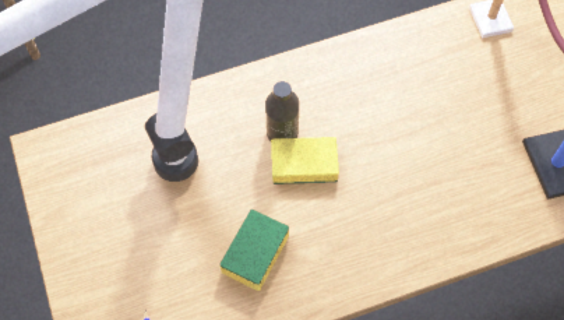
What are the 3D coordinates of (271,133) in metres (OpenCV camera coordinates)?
(-0.018, -0.046, 1.347)

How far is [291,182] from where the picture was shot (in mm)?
1337

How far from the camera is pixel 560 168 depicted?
133.7 centimetres

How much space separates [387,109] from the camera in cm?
140.9

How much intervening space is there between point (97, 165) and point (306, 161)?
14.44 inches

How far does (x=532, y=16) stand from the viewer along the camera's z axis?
1502mm

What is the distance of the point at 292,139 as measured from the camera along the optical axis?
52.95 inches

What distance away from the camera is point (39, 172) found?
135.3 cm

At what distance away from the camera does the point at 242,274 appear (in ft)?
4.023

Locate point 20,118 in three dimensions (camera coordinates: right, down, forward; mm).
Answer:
(-750, -120, 2221)

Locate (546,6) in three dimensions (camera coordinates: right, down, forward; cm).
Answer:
(42.4, -24.6, 126.8)

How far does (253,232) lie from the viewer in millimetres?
1259

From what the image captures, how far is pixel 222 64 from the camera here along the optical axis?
90.61 inches
